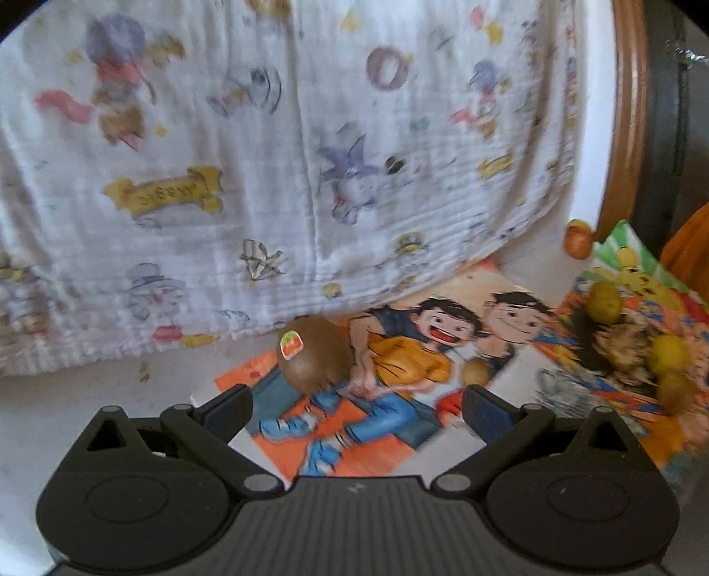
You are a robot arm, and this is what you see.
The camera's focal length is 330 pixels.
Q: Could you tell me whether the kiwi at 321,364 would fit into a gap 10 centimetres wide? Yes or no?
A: Yes
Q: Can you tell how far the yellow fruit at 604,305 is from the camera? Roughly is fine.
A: 32 centimetres
